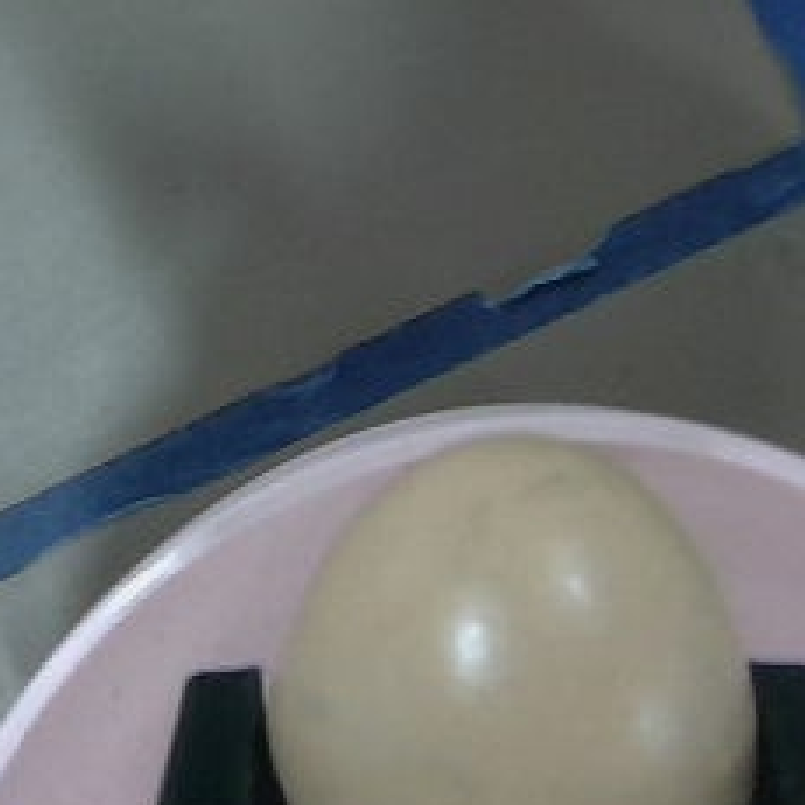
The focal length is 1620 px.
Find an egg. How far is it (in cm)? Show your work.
Pixel: (512, 722)
Opposite edges: (271, 729), (754, 729)
Size in pixels = 754 - 271 = 483 px
Real size ≈ 4.3 cm
Depth = focal length * real size / size in pixels = 1620 * 4.3 / 483 = 14.4 cm
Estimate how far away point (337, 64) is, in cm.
24.6
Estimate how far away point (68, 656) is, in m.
0.21
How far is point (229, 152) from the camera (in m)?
0.25
